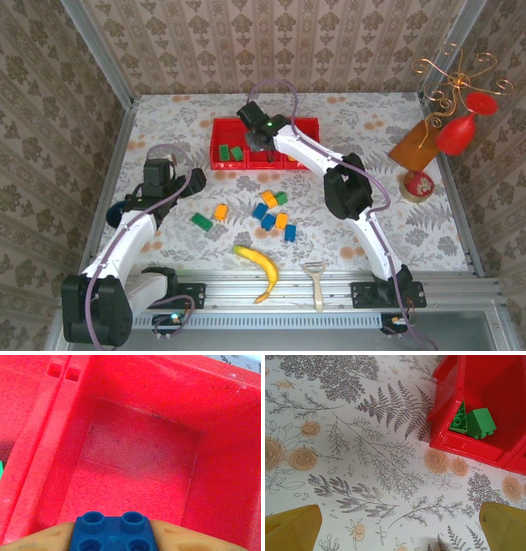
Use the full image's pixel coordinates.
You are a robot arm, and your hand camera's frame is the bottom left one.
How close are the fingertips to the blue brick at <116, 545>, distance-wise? Around 0.019 meters.
